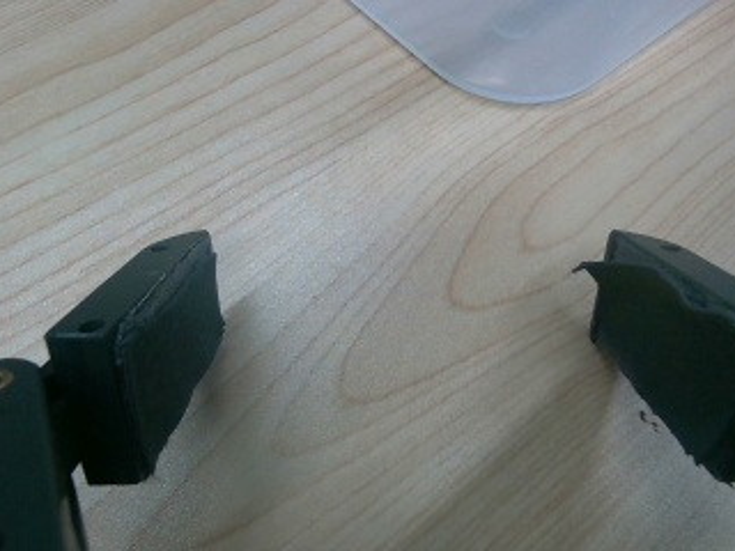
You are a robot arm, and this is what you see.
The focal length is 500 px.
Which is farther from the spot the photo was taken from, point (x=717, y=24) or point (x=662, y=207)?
Point (x=717, y=24).
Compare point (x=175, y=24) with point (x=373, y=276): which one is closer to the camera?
Point (x=373, y=276).
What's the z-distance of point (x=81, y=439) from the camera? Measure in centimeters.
6.6 centimetres.
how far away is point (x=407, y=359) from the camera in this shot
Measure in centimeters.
10.2 centimetres.
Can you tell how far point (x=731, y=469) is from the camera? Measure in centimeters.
6.5 centimetres.
